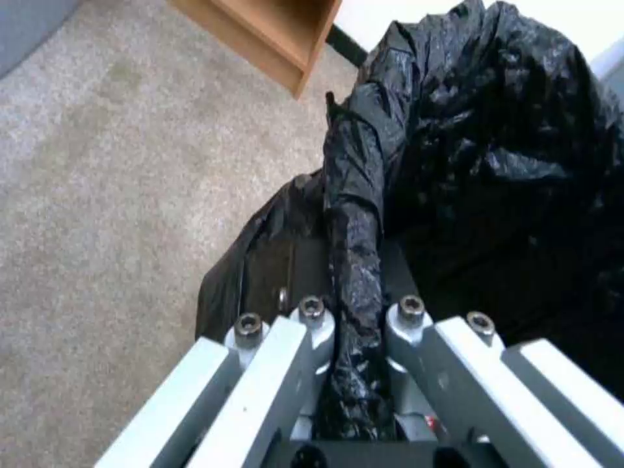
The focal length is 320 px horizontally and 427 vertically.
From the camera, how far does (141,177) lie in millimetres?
457

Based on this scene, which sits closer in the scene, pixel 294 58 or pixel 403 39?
pixel 403 39

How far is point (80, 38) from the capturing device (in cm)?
51.1

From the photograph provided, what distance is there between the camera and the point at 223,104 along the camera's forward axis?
2.029 ft

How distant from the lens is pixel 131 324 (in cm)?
36.6

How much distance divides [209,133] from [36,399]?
37.5cm

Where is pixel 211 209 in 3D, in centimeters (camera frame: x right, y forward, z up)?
(-15.5, 49.4, 2.7)

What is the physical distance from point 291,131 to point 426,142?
21.42 inches

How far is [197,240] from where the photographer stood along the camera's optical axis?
0.459m

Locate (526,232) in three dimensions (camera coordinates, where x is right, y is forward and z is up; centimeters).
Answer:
(14.3, 21.1, 0.0)

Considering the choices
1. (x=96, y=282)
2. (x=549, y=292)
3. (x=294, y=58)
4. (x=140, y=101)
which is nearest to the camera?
(x=549, y=292)

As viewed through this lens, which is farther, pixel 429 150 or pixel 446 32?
pixel 429 150

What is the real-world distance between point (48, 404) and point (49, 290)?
0.301 feet

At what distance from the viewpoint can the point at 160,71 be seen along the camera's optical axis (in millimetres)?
571

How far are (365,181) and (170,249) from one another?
1.256 feet

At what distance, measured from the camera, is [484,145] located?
0.188m

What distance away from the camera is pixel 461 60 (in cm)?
15.7

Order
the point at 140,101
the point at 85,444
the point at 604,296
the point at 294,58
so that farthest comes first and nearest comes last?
the point at 294,58, the point at 140,101, the point at 85,444, the point at 604,296

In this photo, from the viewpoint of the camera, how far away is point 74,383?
1.034 ft

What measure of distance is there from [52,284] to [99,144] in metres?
0.171

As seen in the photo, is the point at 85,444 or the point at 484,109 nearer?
the point at 484,109

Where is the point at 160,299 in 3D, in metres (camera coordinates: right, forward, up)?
(-0.187, 0.394, -0.062)

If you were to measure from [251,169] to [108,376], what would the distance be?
335 mm
